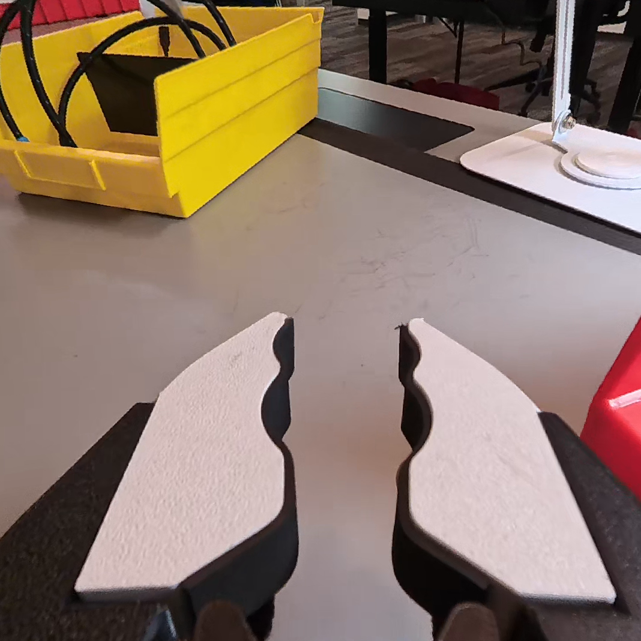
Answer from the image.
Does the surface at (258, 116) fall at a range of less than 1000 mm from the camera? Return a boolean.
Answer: true
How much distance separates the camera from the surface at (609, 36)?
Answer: 3927 mm
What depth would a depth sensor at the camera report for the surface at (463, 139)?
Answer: 498 mm
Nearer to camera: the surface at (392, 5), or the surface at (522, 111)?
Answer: the surface at (392, 5)
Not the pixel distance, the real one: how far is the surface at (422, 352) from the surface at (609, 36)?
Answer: 5027 mm
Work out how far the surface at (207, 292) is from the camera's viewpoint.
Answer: 319 mm
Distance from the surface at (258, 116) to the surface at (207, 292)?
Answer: 216 mm
